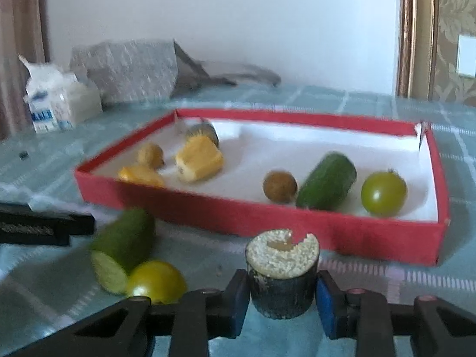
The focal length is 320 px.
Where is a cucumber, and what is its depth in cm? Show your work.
Location: (326, 186)
Opposite edges: (310, 173), (345, 197)
Apparent size = √((345 − 310)² + (197 − 173)²) = 42 px
Real size ≈ 3.2 cm
Distance from the camera = focal length × real size ÷ apparent size = 320 × 3.2 ÷ 42 = 24.4 cm
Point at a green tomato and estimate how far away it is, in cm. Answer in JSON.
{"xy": [383, 190], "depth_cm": 22.5}
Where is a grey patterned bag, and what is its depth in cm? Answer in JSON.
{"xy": [139, 69], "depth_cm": 55.2}
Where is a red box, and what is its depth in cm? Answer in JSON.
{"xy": [407, 241], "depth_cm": 18.5}
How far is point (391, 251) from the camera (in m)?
0.19
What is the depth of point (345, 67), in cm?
74.7
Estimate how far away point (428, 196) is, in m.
0.25
